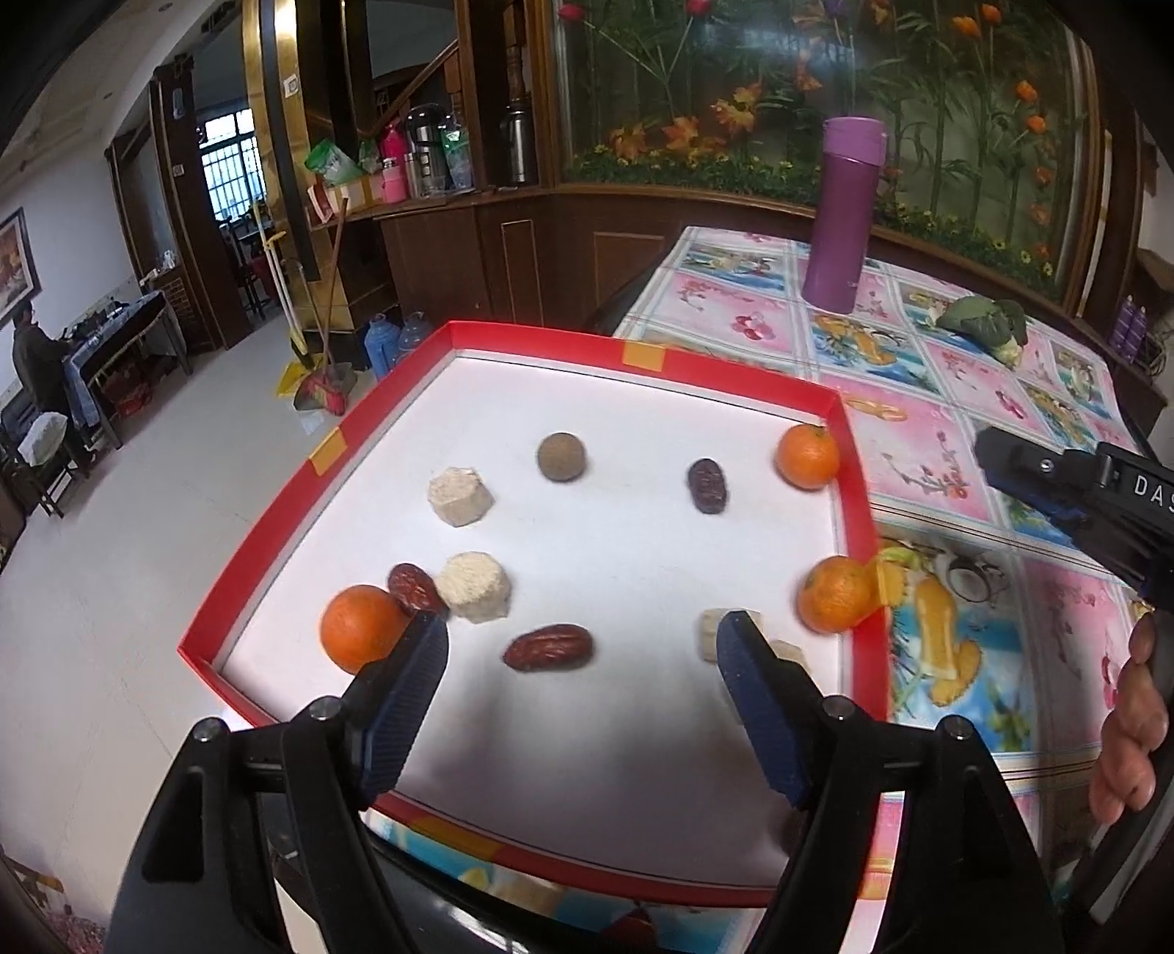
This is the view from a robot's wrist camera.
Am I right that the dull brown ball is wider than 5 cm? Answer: no
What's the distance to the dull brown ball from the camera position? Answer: 20.6 cm
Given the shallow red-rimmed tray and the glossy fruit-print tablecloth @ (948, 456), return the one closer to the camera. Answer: the shallow red-rimmed tray
